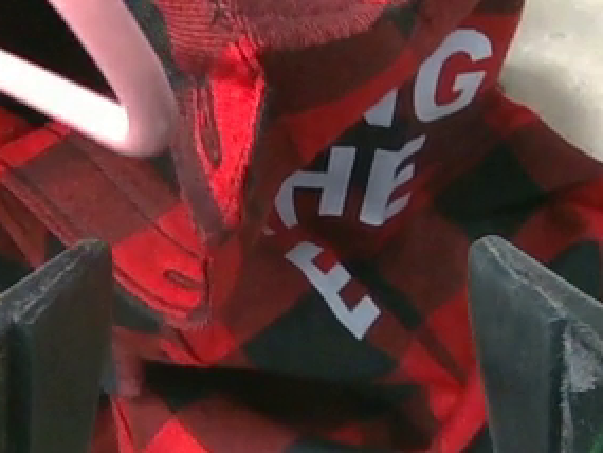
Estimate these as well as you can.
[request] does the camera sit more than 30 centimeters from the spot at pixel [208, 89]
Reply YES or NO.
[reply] NO.
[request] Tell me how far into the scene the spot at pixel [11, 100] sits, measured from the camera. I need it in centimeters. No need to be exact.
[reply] About 21 centimeters.
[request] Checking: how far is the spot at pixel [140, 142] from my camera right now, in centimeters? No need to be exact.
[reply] About 14 centimeters.
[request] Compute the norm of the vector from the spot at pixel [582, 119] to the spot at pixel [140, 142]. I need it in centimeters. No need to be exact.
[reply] About 25 centimeters.
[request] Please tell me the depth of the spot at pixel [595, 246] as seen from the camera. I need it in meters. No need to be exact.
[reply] About 0.30 meters.
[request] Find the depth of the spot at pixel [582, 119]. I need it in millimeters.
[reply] About 345 millimeters.
